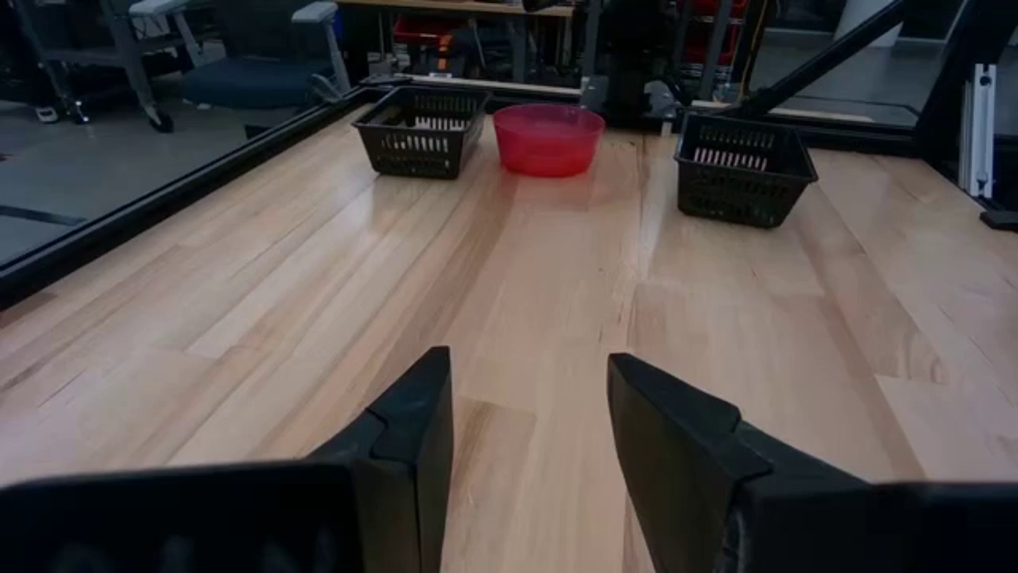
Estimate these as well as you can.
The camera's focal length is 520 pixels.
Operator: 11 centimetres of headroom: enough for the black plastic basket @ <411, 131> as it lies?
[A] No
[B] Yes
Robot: [B] Yes
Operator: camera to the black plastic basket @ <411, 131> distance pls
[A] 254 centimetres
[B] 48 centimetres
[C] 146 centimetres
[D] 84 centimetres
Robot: [B] 48 centimetres
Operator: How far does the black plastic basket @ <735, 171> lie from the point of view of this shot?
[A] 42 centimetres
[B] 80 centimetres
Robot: [A] 42 centimetres
